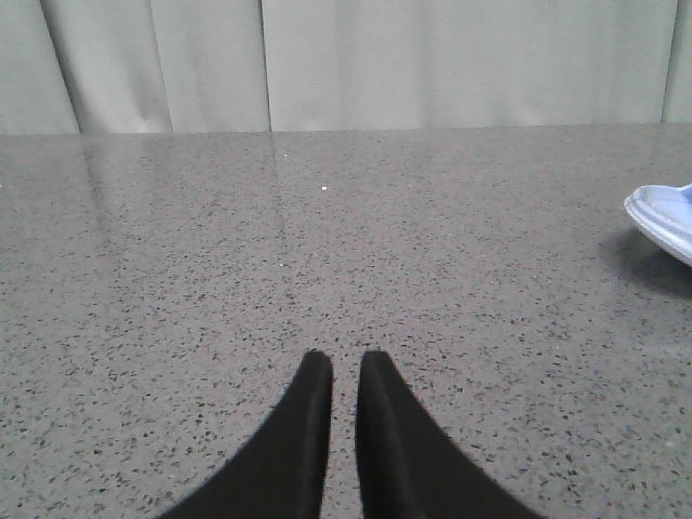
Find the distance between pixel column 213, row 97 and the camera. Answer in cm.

about 61.7 centimetres

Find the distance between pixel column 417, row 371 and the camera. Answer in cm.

about 23.6 centimetres

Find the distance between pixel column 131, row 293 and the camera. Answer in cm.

about 30.8 centimetres

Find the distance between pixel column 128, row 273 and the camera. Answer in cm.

about 32.9 centimetres

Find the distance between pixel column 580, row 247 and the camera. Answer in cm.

about 33.5 centimetres

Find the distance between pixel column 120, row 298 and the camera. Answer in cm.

about 30.2 centimetres

